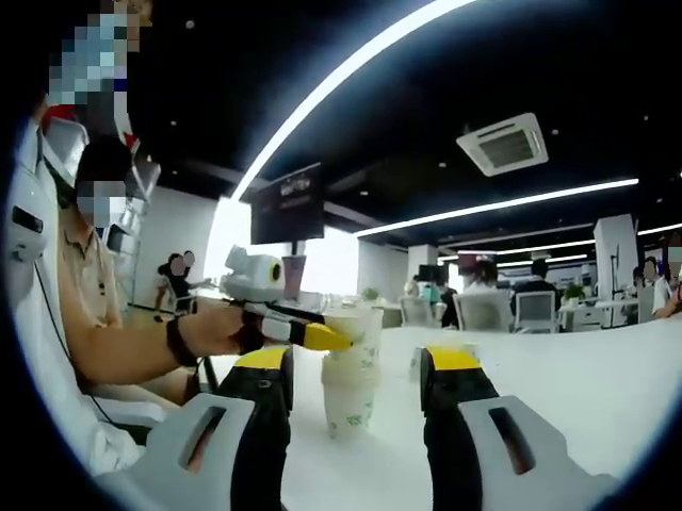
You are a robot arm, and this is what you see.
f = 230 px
Which is closer to the camera if you compare the point at (207, 194) and the point at (398, 246)?
A) the point at (207, 194)
B) the point at (398, 246)
A
Now determine: the point at (244, 83) or the point at (198, 328), which is farther from the camera?
A) the point at (244, 83)
B) the point at (198, 328)
A
what is distance of the point at (466, 300) to the camera
A) 1.50m
B) 0.93m
A
What distance separates the point at (398, 246) from the point at (466, 300)?
A) 10.92m
B) 2.66m
C) 5.39m
D) 1.31m
C
Which of the two, the point at (205, 198) or the point at (361, 374), is further from the camera?
A) the point at (205, 198)
B) the point at (361, 374)
A
what's the real distance the point at (361, 374) to the point at (205, 198)
A) 0.54m
B) 5.42m
C) 1.17m
D) 2.51m
B
If you measured straight from the point at (244, 83) to the point at (198, 328) with a ruler, what would you get?
A) 2.65m
B) 7.61m
C) 4.49m
D) 12.91m
A
